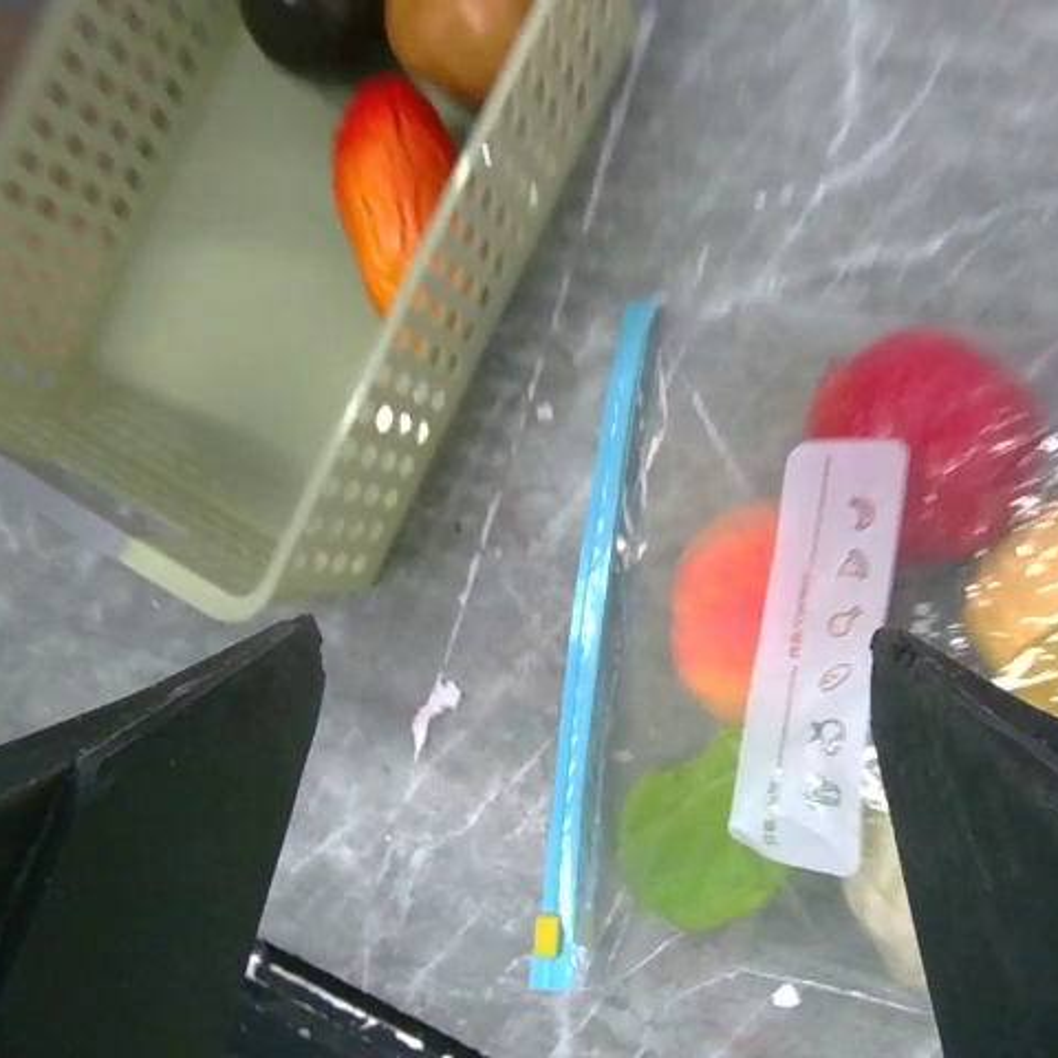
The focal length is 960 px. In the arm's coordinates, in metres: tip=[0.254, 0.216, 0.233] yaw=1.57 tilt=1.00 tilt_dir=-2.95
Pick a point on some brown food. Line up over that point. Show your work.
Brown food: at (461, 65)
Going straight down, the gripper lands at: (754, 634)
Error right in the image ≈ -0.113 m
Error up in the image ≈ 0.217 m
Image right, in the arm's axes = (cos(yaw), sin(yaw)) = (cos(1.57), sin(1.57)) = (0.001, 1.000)
Image up, in the arm's axes = (-sin(yaw), cos(yaw)) = (-1.000, 0.001)
Move = error right × image right + error up × image up = -0.113 × (0.001, 1.000) + 0.217 × (-1.000, 0.001) = (-0.217, -0.113) m
Goal = tip + move = (0.254, 0.216) + (-0.217, -0.113) = (0.037, 0.103) m
Length of the move = √((-0.217)² + (-0.113)²) = 0.245 m
Lined up before moving (within 0.02 m)? 0.245 ≥ 0.02, so no
